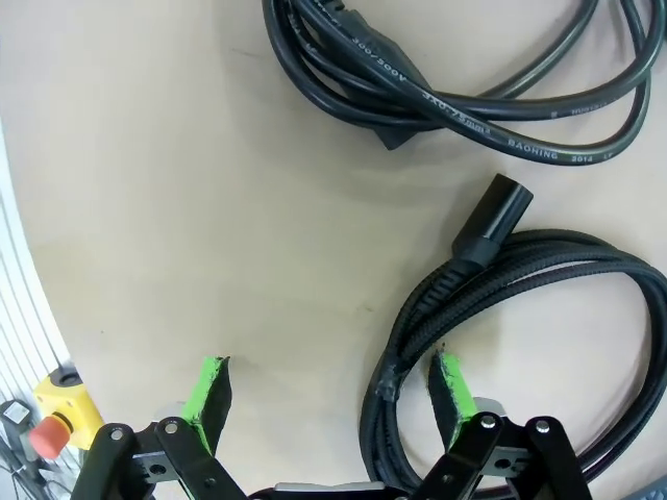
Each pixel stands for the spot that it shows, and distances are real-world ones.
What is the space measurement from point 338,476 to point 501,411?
0.109m

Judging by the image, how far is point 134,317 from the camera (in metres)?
0.151

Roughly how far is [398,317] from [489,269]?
0.038 meters

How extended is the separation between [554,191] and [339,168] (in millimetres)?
84

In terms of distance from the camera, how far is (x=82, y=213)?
5.41 inches

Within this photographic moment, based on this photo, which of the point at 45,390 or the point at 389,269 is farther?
the point at 45,390

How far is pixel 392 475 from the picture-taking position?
6.09 inches

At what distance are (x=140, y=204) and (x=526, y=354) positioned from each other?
17.5 cm

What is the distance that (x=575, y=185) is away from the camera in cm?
12.6

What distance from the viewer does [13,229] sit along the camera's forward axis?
0.294m

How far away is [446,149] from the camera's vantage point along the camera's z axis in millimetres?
126

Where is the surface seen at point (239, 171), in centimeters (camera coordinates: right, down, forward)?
(-3.4, -3.2, 13.1)

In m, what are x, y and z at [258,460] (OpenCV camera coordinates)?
(-0.039, 0.104, 0.173)

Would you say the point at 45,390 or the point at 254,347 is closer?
the point at 254,347

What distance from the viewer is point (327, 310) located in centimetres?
14.5

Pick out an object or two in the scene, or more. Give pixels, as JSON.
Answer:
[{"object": "braided cable", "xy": [490, 223]}]

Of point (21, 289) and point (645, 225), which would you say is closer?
point (645, 225)

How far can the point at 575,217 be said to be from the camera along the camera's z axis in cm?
13.0
